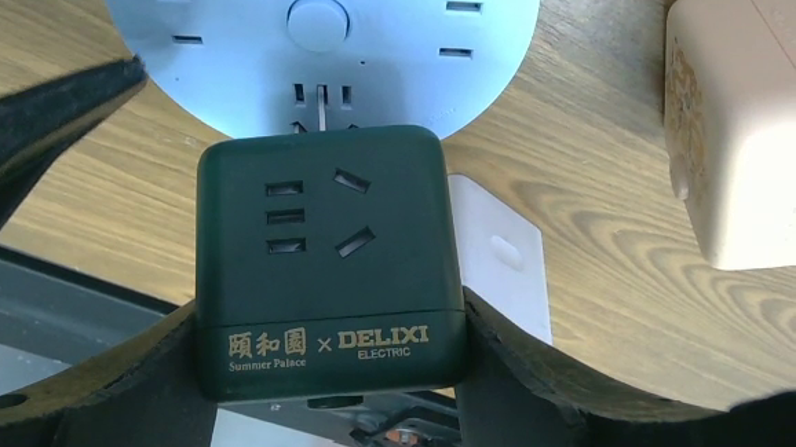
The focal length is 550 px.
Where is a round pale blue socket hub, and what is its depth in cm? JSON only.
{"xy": [393, 3], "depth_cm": 11.9}
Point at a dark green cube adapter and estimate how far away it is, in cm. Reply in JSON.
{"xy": [329, 292], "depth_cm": 10.9}
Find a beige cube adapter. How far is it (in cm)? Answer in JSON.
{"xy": [730, 58], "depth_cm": 11.8}
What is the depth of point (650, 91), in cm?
16.7
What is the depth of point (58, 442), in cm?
6.5
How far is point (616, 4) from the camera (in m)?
0.15
